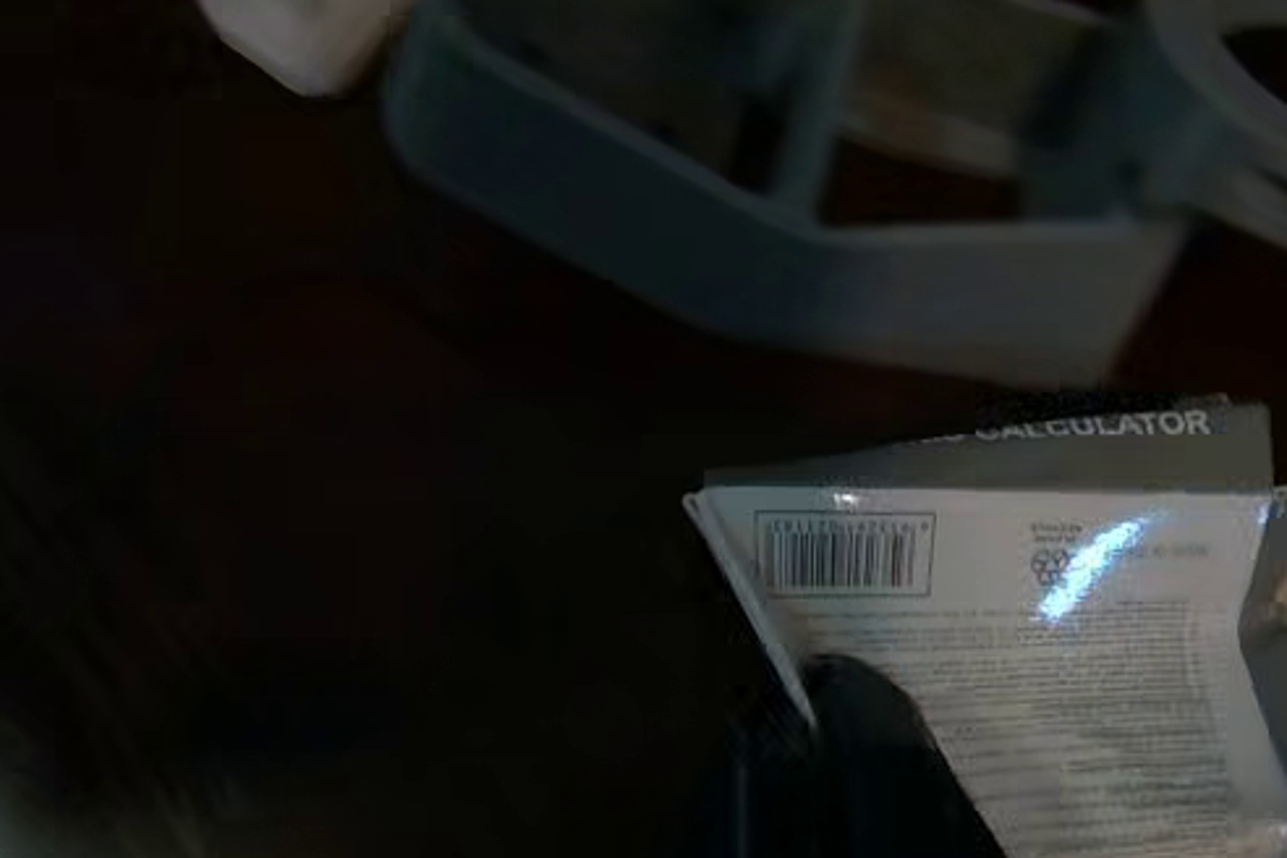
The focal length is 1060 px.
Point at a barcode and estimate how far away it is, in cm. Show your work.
Position in the image: (814, 553)
Endpoints: (762, 553), (929, 553)
Size in the image = 929 − 762 = 167 px
Physical size ≈ 1.9 cm
Depth = focal length × physical size ÷ size in the image = 1060 × 1.9 ÷ 167 = 12.1 cm
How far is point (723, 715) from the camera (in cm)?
9.4
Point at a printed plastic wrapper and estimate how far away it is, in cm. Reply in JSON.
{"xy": [1099, 600], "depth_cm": 12.1}
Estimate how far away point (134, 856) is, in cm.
11.4
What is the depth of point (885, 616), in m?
0.118
